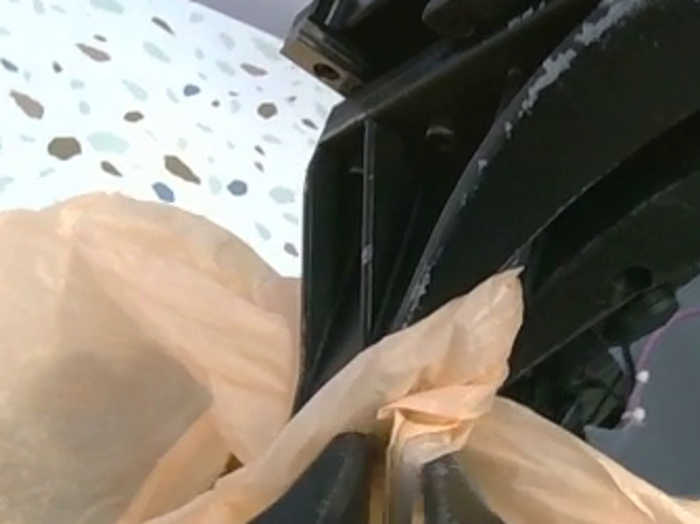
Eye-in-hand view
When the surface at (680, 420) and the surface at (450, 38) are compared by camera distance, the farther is the surface at (680, 420).
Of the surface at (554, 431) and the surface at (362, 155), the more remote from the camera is the surface at (362, 155).
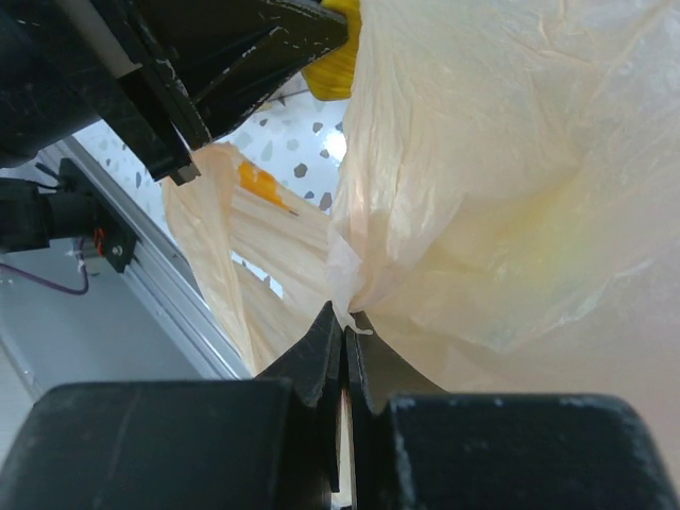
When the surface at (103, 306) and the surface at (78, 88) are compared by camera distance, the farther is the surface at (103, 306).
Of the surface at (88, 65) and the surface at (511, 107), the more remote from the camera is the surface at (511, 107).
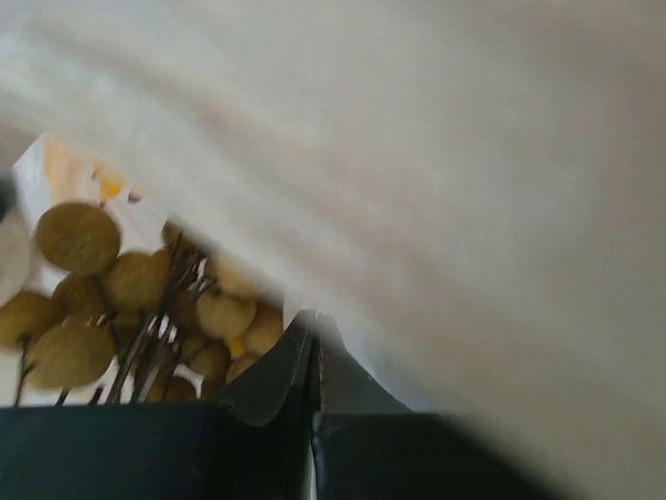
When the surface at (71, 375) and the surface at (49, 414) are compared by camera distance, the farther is the surface at (71, 375).
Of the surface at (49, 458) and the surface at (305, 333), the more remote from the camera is the surface at (305, 333).
